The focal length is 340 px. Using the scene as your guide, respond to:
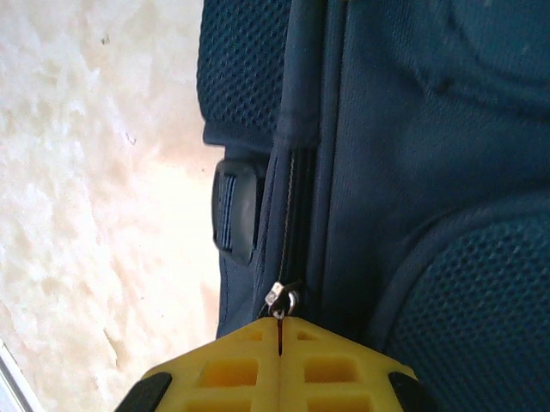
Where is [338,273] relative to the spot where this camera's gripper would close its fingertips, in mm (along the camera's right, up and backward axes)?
(17, 18, 0)

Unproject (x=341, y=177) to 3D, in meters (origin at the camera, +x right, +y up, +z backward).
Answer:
(0.017, 0.009, -0.089)

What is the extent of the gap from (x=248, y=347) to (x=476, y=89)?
82mm

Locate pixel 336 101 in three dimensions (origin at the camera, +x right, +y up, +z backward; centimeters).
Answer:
(1.6, 2.8, -8.6)

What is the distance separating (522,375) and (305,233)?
0.210ft

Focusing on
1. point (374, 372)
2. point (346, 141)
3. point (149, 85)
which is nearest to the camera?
point (374, 372)

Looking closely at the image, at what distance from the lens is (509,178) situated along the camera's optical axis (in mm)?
84

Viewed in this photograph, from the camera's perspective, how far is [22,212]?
0.219m

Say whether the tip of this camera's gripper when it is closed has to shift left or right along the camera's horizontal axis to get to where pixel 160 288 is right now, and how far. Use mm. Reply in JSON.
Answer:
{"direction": "left", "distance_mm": 68}

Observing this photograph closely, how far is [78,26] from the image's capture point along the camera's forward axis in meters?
0.193

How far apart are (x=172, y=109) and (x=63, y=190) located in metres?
0.091

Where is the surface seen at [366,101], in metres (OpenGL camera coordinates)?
(0.023, 0.027, -0.084)

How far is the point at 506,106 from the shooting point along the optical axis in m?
0.082

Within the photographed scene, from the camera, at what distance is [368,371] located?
0.065 metres

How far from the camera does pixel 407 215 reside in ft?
0.295

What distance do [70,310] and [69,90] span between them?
13.8 cm

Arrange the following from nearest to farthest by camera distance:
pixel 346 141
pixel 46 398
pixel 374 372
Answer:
pixel 374 372
pixel 346 141
pixel 46 398

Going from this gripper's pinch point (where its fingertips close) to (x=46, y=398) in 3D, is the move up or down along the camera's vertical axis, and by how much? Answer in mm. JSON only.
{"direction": "down", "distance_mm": 96}

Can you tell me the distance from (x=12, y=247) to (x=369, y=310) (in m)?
0.241

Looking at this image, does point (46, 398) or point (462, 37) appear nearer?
point (462, 37)

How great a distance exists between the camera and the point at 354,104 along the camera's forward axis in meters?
0.085

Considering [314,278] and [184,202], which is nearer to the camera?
[314,278]

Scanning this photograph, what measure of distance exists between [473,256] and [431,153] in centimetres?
2.8

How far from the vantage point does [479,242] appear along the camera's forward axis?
0.081 meters

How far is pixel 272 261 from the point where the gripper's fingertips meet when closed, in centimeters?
2.1

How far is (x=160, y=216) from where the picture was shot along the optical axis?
19.2 centimetres

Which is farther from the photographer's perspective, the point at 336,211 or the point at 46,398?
the point at 46,398
